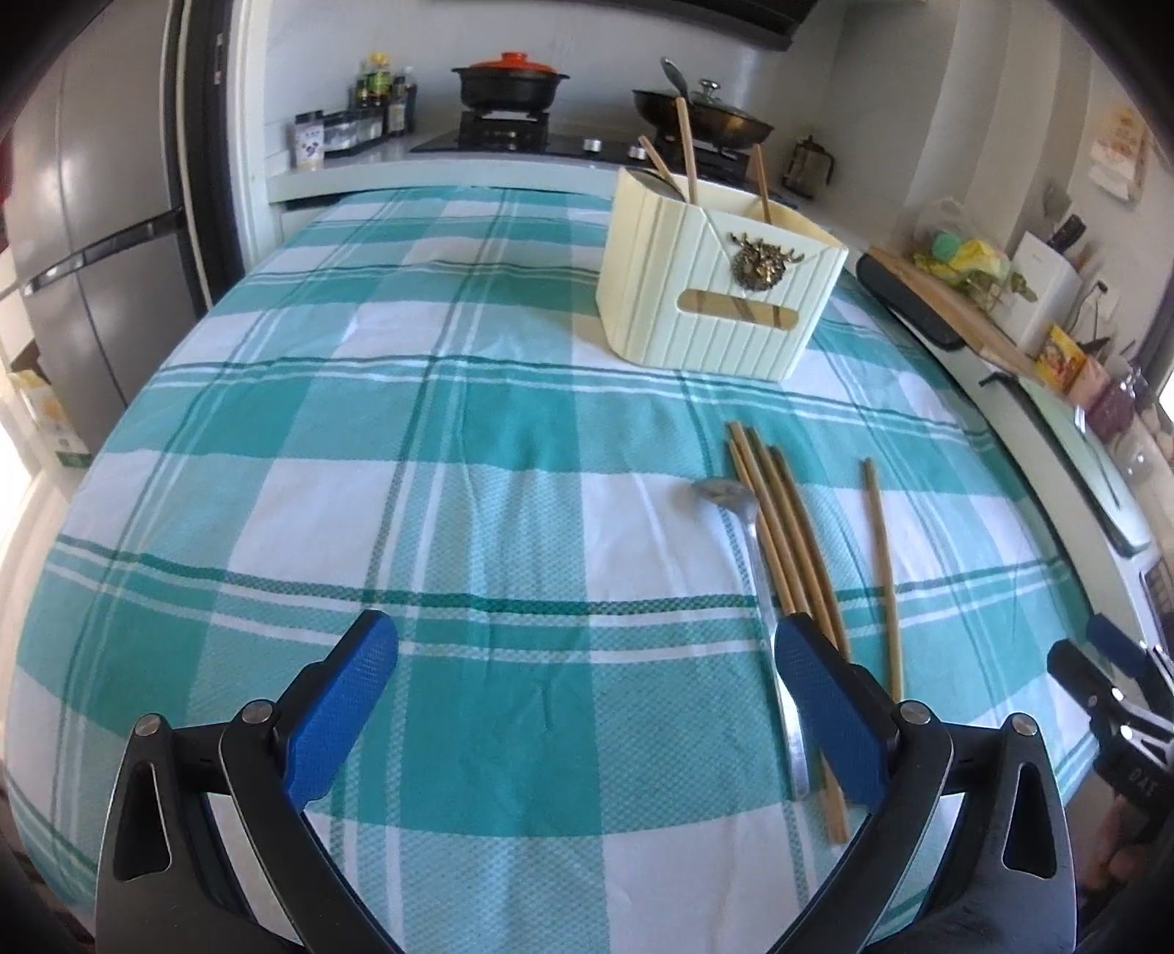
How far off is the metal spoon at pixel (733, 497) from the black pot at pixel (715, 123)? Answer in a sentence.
It's about 86.3 centimetres.

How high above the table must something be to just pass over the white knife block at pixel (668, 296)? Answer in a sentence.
Its top is 12.2 centimetres up.

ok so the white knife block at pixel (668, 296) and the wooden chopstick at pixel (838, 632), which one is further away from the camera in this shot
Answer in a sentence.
The white knife block is further.

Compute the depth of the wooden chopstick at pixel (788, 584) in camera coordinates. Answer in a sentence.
It's 21.1 centimetres away.

